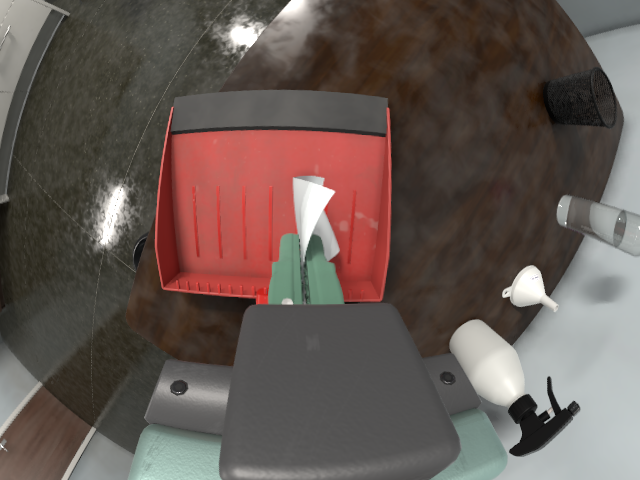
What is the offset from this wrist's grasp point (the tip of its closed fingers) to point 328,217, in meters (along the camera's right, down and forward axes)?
(0.022, -0.028, 0.114)

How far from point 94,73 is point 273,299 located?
4.863 ft

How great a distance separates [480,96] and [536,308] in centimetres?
37.4

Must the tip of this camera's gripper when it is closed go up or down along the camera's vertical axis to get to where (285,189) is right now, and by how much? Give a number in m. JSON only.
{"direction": "up", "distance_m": 0.057}

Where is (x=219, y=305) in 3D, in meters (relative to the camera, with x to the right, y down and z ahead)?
(-0.131, 0.085, 0.314)

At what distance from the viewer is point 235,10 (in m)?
0.716

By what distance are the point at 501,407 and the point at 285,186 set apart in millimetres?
503

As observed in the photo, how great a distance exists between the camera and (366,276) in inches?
12.03

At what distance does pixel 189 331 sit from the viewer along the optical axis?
32.6 centimetres

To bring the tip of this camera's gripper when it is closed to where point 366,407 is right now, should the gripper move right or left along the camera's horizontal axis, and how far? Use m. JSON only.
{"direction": "right", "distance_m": 0.019}

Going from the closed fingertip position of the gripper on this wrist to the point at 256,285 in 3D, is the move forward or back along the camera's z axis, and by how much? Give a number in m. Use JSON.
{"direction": "forward", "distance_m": 0.113}

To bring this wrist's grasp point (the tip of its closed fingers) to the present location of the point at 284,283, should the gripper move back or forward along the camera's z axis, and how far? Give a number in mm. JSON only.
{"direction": "back", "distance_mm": 57}

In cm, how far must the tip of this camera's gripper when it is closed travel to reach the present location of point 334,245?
9.4

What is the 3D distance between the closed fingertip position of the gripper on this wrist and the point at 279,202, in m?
0.120

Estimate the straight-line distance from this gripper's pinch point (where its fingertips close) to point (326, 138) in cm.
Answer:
14.2

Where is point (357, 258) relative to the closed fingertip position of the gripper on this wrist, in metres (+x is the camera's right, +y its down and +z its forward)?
(0.056, 0.018, 0.130)

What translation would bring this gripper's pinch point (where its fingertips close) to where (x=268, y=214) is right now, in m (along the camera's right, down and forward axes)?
(-0.044, -0.031, 0.111)

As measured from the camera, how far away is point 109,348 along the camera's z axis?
45.80 inches

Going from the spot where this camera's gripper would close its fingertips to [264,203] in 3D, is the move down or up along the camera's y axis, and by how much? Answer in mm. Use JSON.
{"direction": "up", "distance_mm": 43}

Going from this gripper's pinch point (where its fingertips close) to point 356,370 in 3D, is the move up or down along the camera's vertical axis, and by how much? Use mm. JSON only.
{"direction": "down", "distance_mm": 16}
